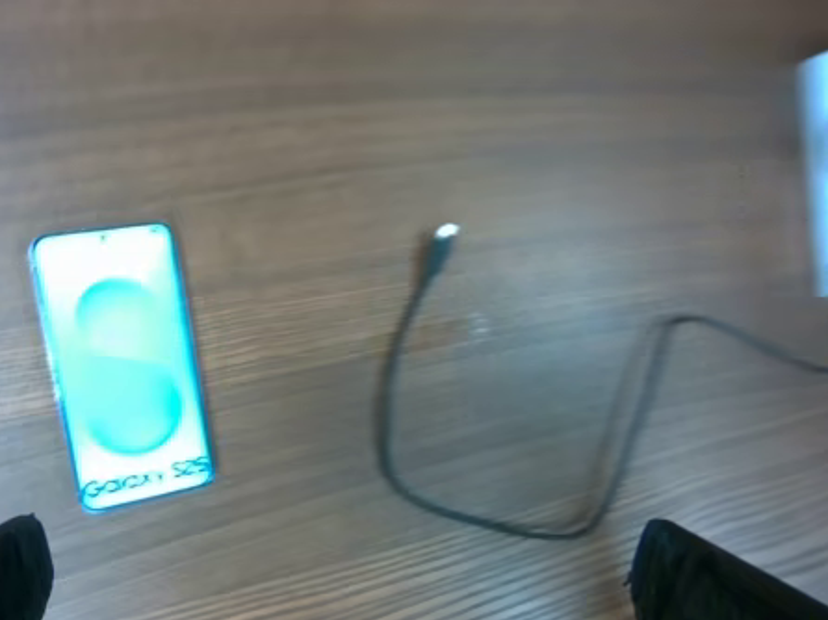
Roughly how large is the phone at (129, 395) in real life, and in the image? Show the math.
Actual size ≈ 14.3 cm
Endpoints: (99, 231), (149, 497)
Size in the image = sqrt((149 - 99)^2 + (497 - 231)^2) = 271 px
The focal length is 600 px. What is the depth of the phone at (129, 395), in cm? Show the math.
Depth = focal length * actual size / size in the image = 600 * 14.3 / 271 = 31.7 cm
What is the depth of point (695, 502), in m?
0.466
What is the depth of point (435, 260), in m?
0.379
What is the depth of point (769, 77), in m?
0.476
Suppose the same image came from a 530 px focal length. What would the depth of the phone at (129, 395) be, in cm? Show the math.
Depth = focal length * actual size / size in the image = 530 * 14.3 / 271 = 28.0 cm
